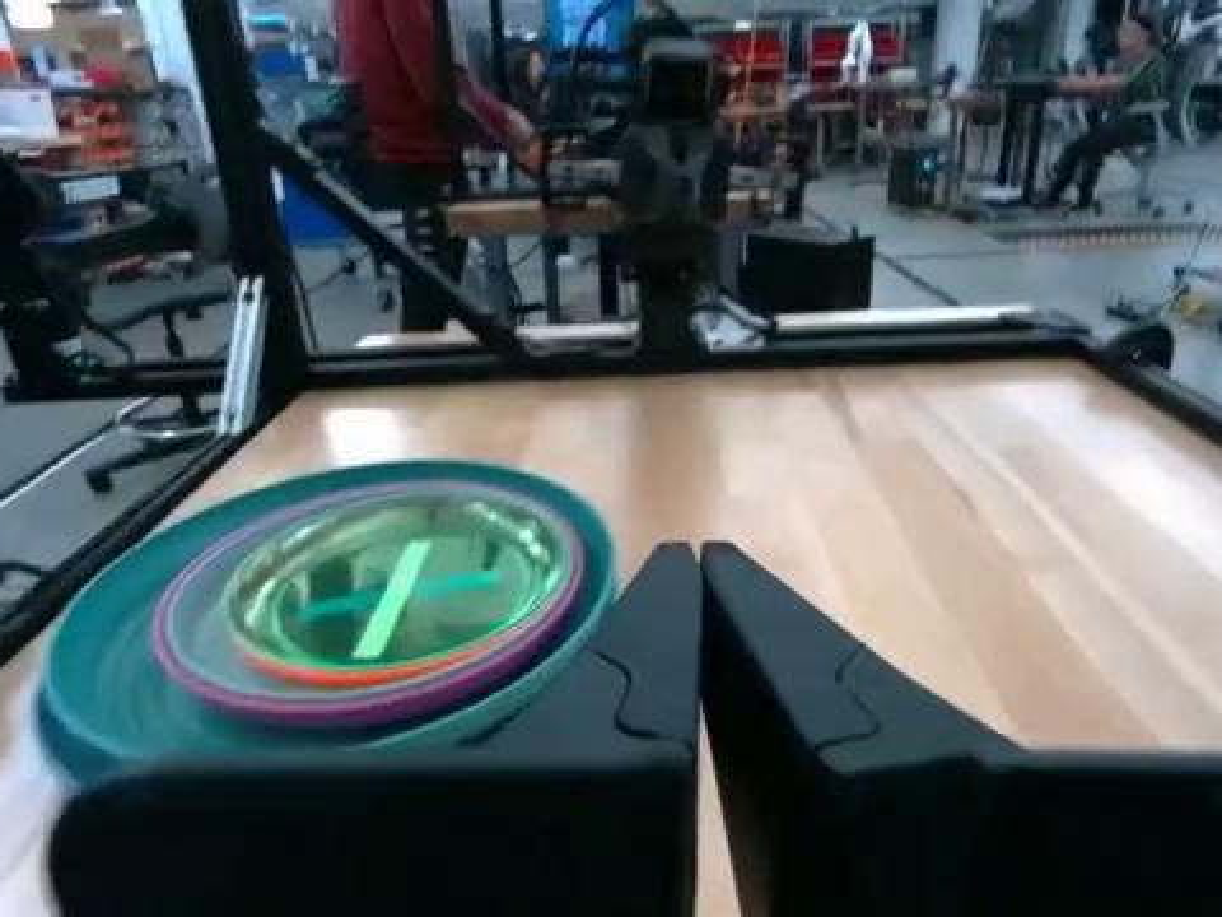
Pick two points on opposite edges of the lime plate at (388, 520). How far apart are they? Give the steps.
Physical size ~ 18.0 cm
Edge pixels: (154, 634), (579, 581)
Apparent size = sqrt((579 - 154)**2 + (634 - 581)**2) = 428 px
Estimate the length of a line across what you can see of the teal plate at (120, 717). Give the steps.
Physical size ~ 23.9 cm
Edge pixels: (54, 641), (614, 583)
Apparent size = sqrt((614 - 54)**2 + (641 - 583)**2) = 563 px
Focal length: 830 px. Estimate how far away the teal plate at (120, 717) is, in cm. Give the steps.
Depth = focal length * physical size / apparent size = 830 * 23.9 / 563 = 35.2 cm
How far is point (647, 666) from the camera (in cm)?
7.1
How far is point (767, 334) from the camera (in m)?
0.769
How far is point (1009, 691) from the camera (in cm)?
34.6
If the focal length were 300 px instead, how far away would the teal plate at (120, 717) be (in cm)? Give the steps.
Depth = focal length * physical size / apparent size = 300 * 23.9 / 563 = 12.7 cm
